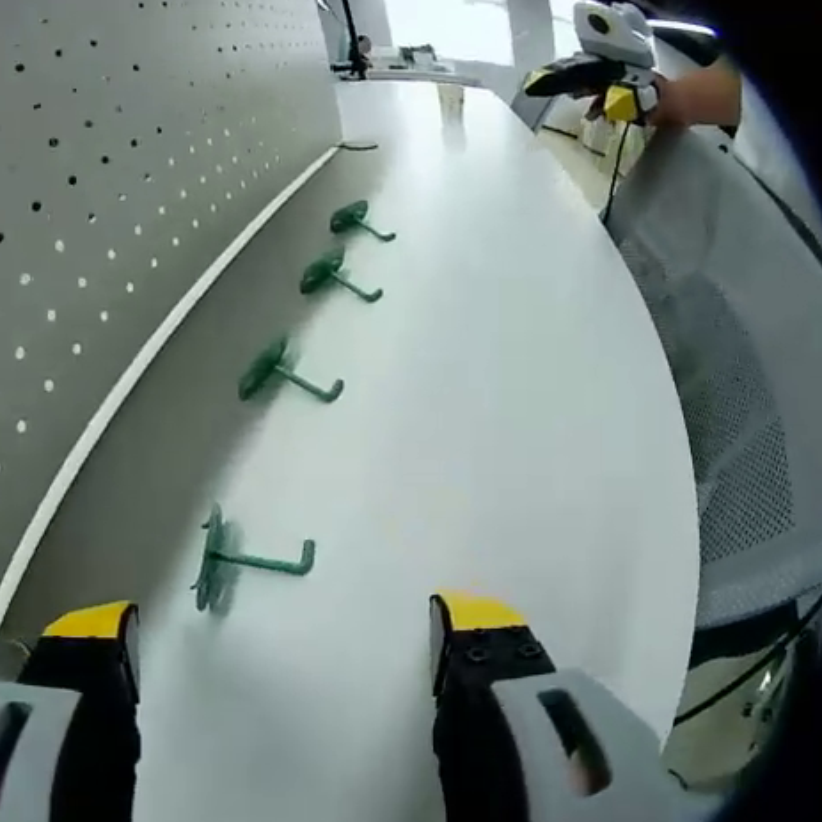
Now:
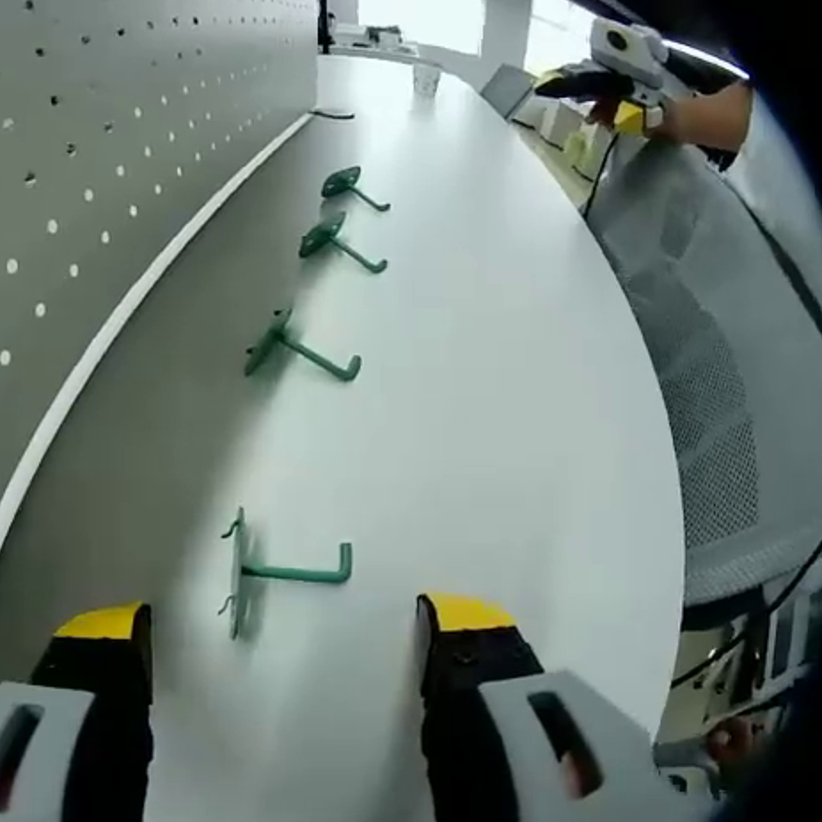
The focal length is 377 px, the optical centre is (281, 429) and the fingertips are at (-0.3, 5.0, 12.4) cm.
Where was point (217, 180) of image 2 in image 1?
[235, 226]
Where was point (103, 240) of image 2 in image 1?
[128, 289]
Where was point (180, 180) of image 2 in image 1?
[197, 231]
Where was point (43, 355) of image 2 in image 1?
[79, 385]
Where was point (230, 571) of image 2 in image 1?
[202, 555]
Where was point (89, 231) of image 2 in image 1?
[115, 283]
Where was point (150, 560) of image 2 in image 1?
[147, 550]
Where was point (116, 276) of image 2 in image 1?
[141, 320]
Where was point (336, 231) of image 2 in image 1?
[338, 266]
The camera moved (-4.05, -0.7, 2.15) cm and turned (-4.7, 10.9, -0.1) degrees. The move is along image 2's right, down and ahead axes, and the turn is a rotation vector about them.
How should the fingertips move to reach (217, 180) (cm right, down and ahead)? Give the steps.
In image 1: (235, 226)
Lens distortion: too large to triangulate
Depth by eye ≈ 23.4 cm
Right of the camera ≈ -4.8 cm
Down from the camera ≈ -18.7 cm
From the fingertips = (right, down, depth) − fingertips = (-4.8, -18.7, 23.4) − (-0.3, 5.0, 12.4) = (-4.5, -23.7, 11.0) cm
Is that point where the fingertips would close? no
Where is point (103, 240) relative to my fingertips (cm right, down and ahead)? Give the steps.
In image 1: (128, 289)
Lens distortion: too large to triangulate
Depth by eye ≈ 15.2 cm
Right of the camera ≈ -8.7 cm
Down from the camera ≈ -9.2 cm
From the fingertips = (right, down, depth) − fingertips = (-8.7, -9.2, 15.2) − (-0.3, 5.0, 12.4) = (-8.4, -14.2, 2.8) cm
Is that point where the fingertips would close? no
